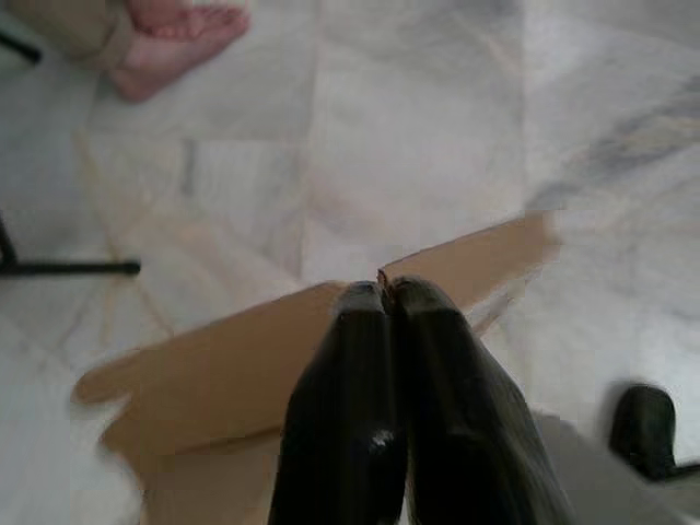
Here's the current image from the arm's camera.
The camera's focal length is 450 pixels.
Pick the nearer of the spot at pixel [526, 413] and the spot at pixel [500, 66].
The spot at pixel [526, 413].
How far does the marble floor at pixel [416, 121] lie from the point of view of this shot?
~69.0cm.
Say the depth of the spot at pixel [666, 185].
~64.8cm.
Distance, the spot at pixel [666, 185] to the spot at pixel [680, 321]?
~19.7cm.
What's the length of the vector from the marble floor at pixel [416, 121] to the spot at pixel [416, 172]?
~8.2cm.
